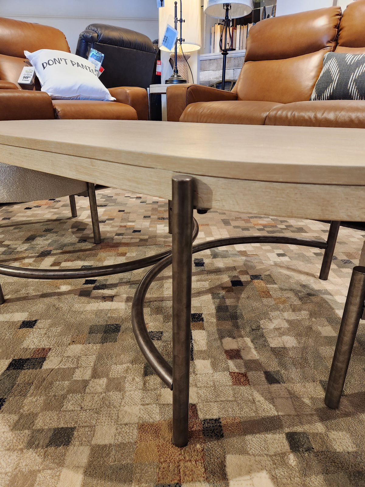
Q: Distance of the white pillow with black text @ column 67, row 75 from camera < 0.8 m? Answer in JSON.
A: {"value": false}
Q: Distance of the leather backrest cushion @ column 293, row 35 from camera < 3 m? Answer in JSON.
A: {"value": true}
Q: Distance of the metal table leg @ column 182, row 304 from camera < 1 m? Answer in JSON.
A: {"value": true}
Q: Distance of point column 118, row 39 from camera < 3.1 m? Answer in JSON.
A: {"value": true}
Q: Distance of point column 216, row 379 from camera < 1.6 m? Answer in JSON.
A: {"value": true}
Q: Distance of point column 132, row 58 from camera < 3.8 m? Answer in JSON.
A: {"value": true}
